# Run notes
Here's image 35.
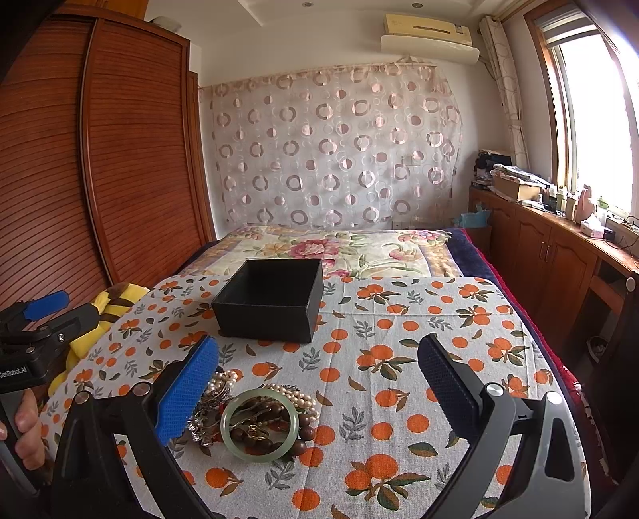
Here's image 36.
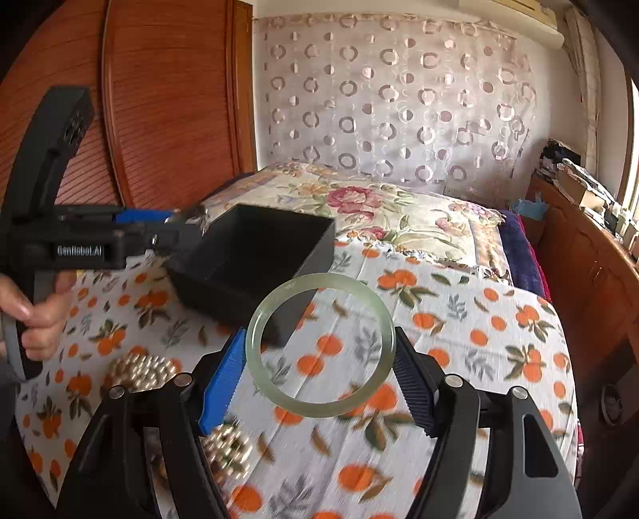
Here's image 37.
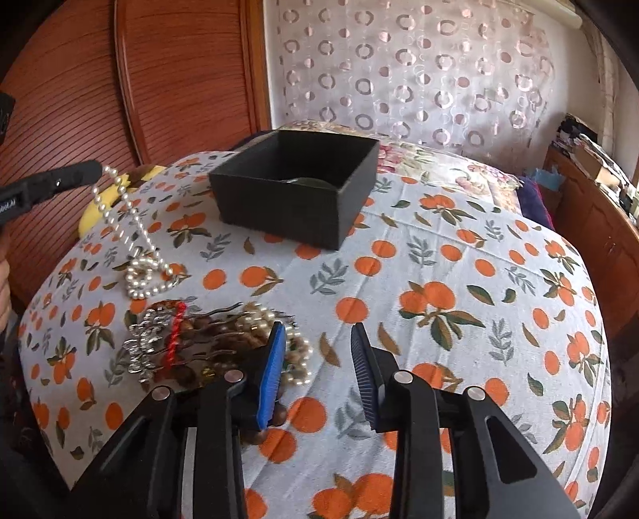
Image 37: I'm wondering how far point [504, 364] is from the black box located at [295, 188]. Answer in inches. approx. 7.6 in
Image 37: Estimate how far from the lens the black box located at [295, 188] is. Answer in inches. approx. 6.6 in
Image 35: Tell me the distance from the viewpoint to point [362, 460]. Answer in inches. approx. 6.2 in
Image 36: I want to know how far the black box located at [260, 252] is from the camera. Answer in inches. approx. 11.5 in
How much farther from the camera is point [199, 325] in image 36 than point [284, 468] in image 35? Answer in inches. 2.3 in
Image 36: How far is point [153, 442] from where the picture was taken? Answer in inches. approx. 4.6 in
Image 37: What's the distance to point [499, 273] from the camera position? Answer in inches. approx. 6.9 in
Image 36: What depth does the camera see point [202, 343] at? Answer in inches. approx. 7.8 in
